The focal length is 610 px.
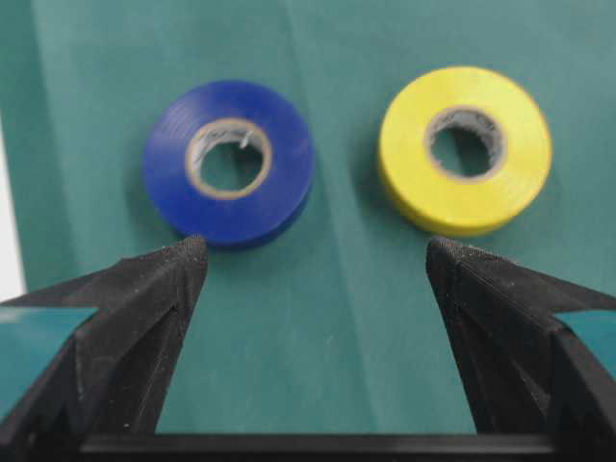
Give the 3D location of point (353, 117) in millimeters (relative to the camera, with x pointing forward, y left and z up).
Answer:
(291, -26, 52)

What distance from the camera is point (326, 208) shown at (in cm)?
27.9

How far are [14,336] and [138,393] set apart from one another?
0.133 ft

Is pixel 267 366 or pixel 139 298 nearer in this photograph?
pixel 139 298

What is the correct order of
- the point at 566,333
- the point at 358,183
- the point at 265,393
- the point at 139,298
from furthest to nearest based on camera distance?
the point at 358,183
the point at 265,393
the point at 139,298
the point at 566,333

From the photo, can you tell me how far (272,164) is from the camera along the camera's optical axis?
26.6 centimetres

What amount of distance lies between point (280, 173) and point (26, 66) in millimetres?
141

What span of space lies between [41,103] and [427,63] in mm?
187

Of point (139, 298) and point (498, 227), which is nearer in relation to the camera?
point (139, 298)

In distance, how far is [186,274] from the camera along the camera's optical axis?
14.5 centimetres

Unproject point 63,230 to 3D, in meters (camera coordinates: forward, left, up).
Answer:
(0.276, 0.106, -0.002)

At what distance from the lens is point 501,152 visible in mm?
266

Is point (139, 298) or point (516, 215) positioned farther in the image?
point (516, 215)

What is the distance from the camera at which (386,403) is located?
256 millimetres

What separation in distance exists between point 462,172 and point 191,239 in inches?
6.56

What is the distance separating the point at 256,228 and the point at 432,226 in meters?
0.077

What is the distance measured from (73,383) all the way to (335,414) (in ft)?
0.586

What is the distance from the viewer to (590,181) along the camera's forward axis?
281 mm

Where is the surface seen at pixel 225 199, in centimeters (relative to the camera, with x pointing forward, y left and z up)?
(26.1, 3.1, 1.1)

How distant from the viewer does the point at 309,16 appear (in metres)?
0.306

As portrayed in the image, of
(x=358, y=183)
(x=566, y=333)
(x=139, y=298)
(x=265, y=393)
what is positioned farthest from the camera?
(x=358, y=183)

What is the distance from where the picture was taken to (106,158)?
286 millimetres

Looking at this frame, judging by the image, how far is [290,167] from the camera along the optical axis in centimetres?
26.5
